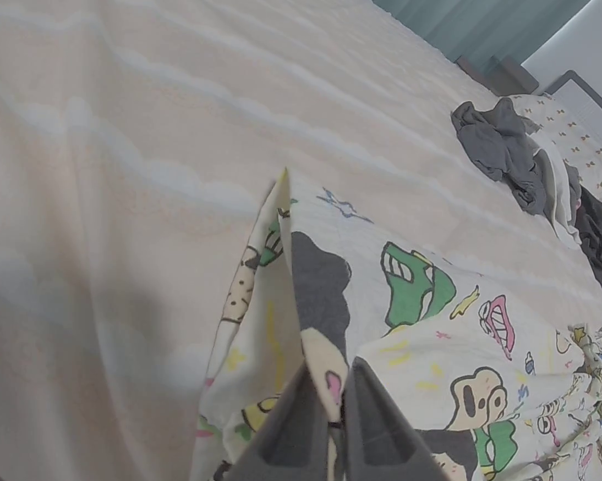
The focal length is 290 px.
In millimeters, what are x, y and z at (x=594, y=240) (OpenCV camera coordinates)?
(789, 25, 535)

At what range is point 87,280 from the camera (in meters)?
0.084

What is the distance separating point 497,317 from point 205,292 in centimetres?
17.3

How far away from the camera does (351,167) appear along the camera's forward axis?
0.193m

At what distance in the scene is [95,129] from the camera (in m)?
0.108

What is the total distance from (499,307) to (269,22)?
0.344m

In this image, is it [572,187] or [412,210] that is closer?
[412,210]

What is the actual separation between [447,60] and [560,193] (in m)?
0.808

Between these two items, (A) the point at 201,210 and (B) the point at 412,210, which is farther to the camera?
(B) the point at 412,210

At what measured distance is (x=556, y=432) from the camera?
145mm

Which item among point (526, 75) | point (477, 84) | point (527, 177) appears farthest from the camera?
point (526, 75)

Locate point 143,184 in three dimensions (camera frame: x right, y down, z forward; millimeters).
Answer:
(-66, -22, 111)

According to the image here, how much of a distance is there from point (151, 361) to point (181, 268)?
35mm

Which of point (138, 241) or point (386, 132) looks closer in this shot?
point (138, 241)

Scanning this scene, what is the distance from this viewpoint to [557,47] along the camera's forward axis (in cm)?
103.7

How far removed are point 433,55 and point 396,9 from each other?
1.777ft

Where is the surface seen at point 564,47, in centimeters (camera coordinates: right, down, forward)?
(152.7, -110.4, 99.4)

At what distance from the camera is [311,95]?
8.54 inches

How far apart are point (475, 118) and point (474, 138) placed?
60 mm

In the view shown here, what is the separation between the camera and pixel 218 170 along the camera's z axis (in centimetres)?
13.7

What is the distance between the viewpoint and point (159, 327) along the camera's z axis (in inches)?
3.60

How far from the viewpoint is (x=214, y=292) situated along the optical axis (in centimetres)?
10.8

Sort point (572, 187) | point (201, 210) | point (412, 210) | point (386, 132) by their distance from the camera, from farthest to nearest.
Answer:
1. point (572, 187)
2. point (386, 132)
3. point (412, 210)
4. point (201, 210)
